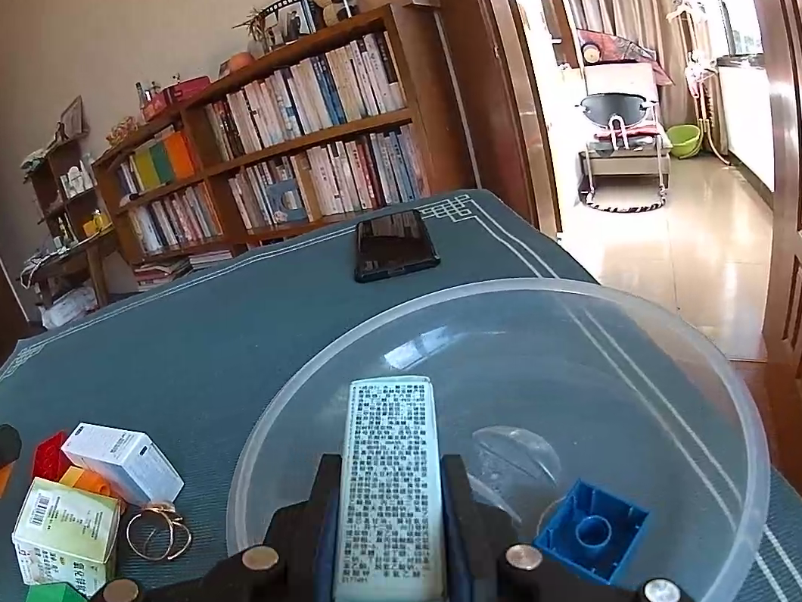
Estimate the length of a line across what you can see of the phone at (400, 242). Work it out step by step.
Real span ≈ 7.3 cm
Opposite edges: (356, 253), (429, 236)
Span in pixels = √((429 - 356)² + (253 - 236)²) = 75 px
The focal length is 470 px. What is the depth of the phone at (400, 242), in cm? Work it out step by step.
Distance from the camera = focal length × real span / span in pixels = 470 × 7.3 / 75 = 45.7 cm
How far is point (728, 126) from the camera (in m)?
2.883
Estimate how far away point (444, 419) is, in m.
0.235
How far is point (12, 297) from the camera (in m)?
3.597
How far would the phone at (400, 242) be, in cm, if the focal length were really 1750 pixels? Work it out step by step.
Distance from the camera = focal length × real span / span in pixels = 1750 × 7.3 / 75 = 170.3 cm
